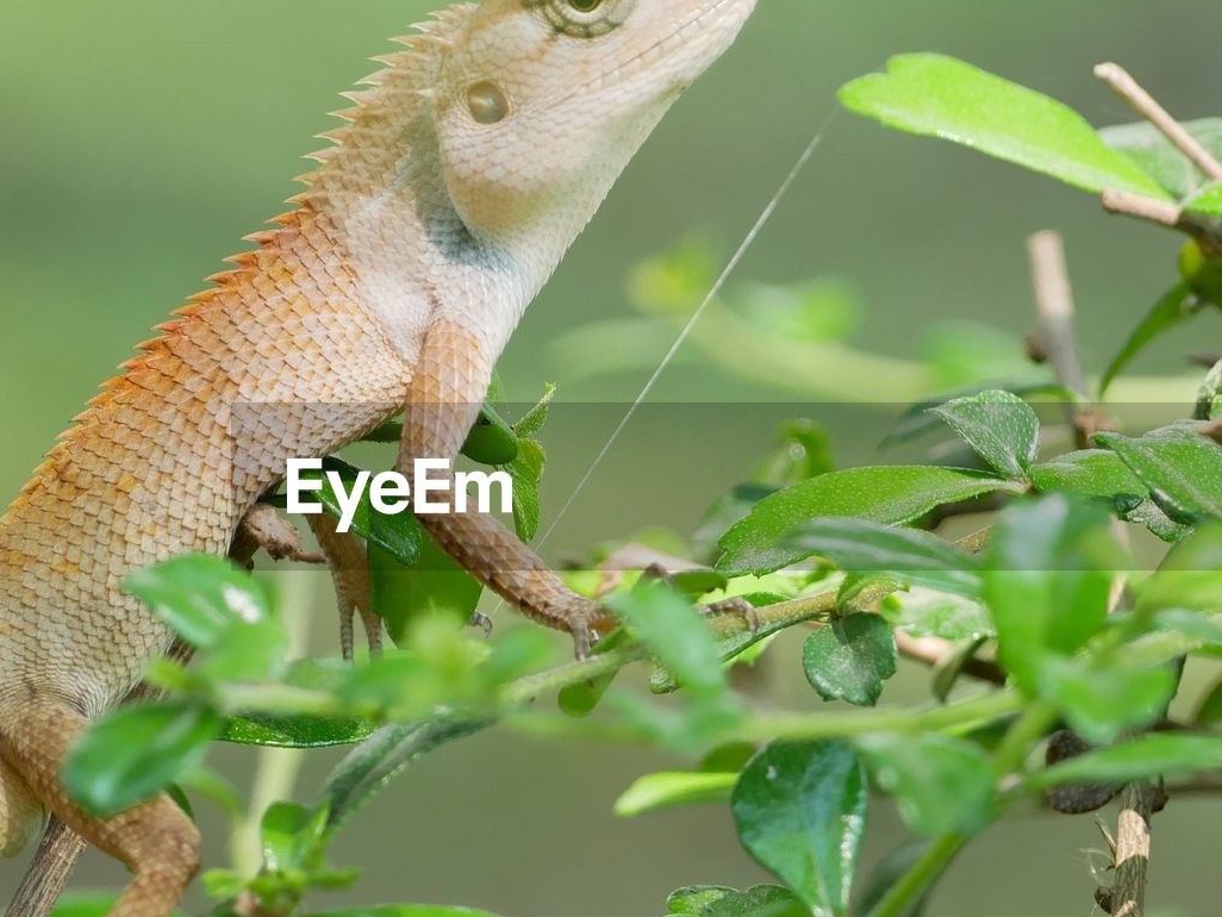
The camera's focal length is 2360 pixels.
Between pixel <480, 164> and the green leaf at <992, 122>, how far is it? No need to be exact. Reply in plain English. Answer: The 3D distance between the green leaf at <992, 122> and pixel <480, 164> comes to 4 inches.
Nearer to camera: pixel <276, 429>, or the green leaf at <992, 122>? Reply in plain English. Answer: Of the two, pixel <276, 429> and the green leaf at <992, 122>, the one nearest the camera is the green leaf at <992, 122>.
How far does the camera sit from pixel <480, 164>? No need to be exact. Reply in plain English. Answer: Pixel <480, 164> lies at roughly 11 inches from the camera.
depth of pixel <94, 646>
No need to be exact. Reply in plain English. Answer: From where the picture was taken, pixel <94, 646> is about 10 inches away.
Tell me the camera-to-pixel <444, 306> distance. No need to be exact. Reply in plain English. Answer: The camera sees pixel <444, 306> at a depth of 11 inches.
